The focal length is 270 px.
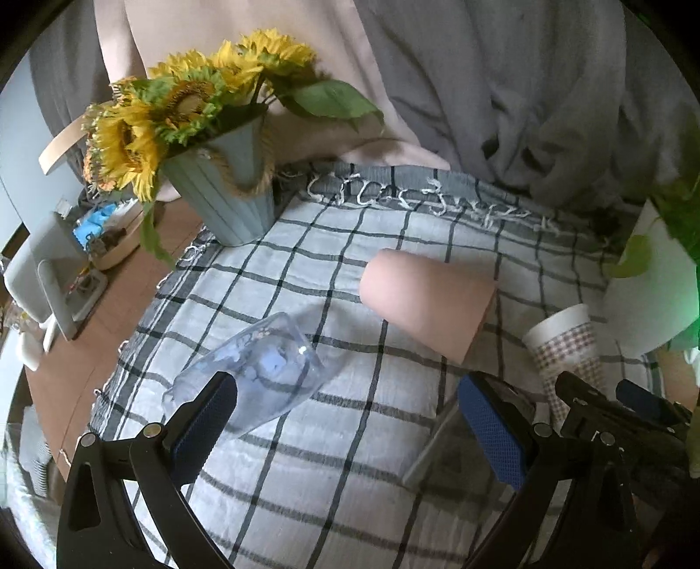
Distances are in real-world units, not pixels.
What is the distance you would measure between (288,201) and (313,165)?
6.7 cm

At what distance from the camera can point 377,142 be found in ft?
1.18

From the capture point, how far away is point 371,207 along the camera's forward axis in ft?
1.17

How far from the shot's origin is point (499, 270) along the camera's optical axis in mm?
275

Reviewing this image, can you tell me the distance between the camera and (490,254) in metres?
0.29

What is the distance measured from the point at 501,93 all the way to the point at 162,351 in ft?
1.61

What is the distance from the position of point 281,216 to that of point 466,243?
25.5 cm

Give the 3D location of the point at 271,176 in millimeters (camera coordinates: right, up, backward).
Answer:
(-90, 139, -283)

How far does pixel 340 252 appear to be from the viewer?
312 mm

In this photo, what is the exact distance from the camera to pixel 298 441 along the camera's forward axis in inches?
7.43

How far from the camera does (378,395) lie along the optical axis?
0.21m

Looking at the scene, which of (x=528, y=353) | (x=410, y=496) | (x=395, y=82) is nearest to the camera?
(x=410, y=496)

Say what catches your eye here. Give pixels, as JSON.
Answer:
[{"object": "desk", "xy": [114, 315]}]

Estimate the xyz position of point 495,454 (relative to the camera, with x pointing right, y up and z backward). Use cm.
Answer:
(4.9, -5.3, -6.8)

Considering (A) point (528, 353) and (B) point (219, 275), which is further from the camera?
(B) point (219, 275)

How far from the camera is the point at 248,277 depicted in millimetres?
302

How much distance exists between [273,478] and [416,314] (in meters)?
0.17

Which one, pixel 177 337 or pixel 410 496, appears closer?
pixel 410 496
